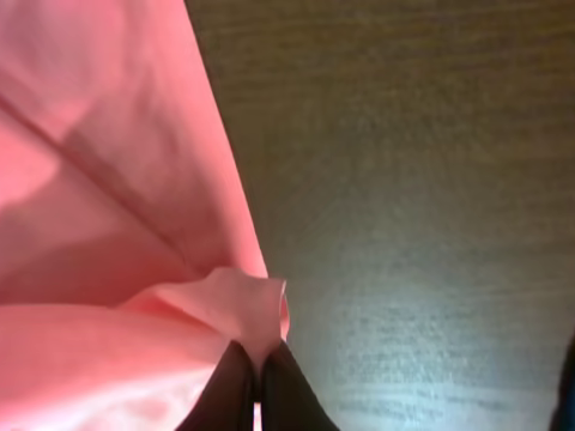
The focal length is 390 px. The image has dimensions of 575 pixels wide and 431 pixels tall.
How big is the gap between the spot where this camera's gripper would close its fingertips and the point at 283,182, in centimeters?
10.3

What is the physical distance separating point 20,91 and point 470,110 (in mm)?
205

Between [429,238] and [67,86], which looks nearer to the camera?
[67,86]

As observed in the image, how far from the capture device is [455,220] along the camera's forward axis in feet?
0.643

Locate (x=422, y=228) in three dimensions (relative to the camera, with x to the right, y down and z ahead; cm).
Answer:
(6.5, 0.6, 19.5)

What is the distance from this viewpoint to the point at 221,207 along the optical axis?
0.598 ft

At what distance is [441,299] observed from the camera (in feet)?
0.666

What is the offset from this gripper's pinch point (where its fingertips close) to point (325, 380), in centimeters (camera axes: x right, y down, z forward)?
(2.7, 5.2, 11.1)

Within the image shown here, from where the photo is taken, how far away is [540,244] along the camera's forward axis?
0.203m

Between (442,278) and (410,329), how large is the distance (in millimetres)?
31

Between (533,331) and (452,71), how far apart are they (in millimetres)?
139

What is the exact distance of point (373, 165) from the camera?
7.36 inches

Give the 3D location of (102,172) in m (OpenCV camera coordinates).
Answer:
(-0.087, -0.020, 0.175)

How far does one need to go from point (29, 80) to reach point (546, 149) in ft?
0.793

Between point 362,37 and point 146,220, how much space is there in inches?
5.11

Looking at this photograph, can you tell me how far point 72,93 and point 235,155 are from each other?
0.256 ft

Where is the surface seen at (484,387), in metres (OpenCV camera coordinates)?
(0.104, 0.092, 0.215)

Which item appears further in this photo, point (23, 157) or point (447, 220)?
point (447, 220)

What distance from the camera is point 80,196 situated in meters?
0.175

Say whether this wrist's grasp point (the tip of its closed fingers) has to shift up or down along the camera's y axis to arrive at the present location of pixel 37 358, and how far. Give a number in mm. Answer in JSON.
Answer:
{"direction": "down", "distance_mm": 34}

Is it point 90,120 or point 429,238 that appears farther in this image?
point 429,238

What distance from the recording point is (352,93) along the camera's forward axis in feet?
0.590

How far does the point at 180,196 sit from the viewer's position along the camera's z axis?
0.180m

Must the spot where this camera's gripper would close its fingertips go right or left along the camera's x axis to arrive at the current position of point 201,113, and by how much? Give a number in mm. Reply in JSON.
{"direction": "left", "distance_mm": 31}

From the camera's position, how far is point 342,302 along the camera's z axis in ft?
0.650
